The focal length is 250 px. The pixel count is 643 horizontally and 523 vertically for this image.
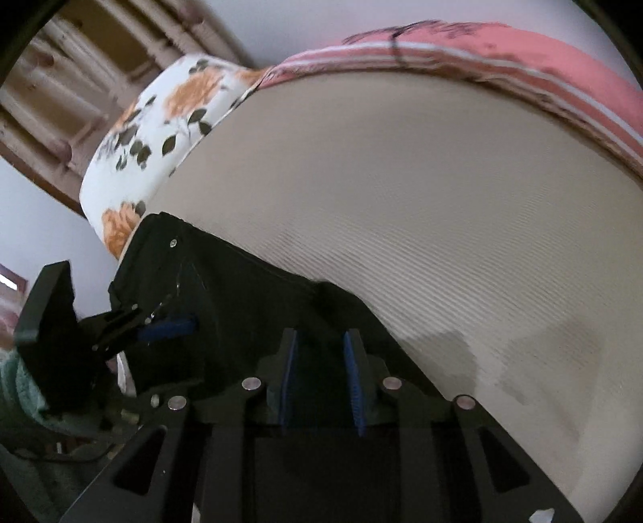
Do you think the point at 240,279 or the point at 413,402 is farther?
the point at 240,279

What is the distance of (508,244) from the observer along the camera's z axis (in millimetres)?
135

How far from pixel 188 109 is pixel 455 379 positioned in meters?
0.706

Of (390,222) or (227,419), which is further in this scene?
(390,222)

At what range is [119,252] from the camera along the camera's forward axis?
19.03 inches

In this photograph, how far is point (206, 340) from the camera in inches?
7.79

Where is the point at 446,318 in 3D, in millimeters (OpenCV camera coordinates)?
(79, 29, 140)

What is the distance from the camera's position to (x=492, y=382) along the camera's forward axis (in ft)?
0.367

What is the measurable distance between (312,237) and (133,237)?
284 millimetres

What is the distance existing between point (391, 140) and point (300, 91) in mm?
251

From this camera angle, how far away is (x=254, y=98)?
0.443m

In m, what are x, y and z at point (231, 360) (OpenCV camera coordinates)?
(-0.070, 0.069, 0.178)

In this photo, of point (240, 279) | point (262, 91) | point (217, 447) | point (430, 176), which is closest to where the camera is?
point (217, 447)

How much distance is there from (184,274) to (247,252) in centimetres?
8.3

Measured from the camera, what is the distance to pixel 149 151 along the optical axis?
455 mm

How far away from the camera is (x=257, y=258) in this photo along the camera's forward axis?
213 mm

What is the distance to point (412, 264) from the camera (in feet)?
0.535

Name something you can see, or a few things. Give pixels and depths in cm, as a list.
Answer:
- pants [249, 290]: 19.9 cm
- floral pillow [161, 133]: 45.3 cm
